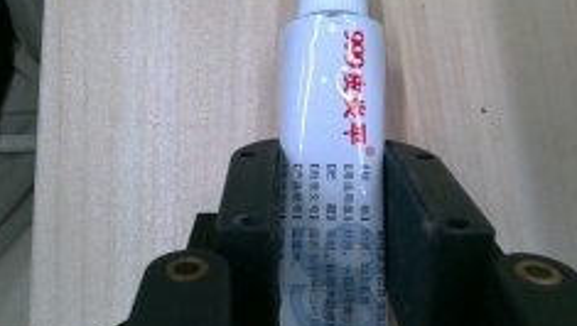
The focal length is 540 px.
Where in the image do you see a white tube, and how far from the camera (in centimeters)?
(330, 155), 8.3 centimeters

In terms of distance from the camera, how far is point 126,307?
11.5 centimetres

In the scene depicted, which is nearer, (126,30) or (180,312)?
(180,312)

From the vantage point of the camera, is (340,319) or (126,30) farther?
(126,30)

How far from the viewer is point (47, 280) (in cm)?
11.7

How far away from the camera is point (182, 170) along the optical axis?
0.393 feet

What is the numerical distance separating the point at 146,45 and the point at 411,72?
63 mm

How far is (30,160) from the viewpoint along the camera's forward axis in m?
0.226

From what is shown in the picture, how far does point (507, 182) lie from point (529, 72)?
2.6 cm

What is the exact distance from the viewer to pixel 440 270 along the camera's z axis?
0.067 m

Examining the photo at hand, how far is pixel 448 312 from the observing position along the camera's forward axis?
0.069m

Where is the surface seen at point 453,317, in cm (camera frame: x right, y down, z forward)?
(2.1, 2.0, 7.0)

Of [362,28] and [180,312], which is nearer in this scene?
[180,312]

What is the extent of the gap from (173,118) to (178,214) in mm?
22

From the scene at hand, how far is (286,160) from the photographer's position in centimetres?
8.6

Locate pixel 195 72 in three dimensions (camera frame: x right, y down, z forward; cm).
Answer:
(-2.2, -2.1, 12.4)

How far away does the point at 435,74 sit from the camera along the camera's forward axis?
0.120 meters
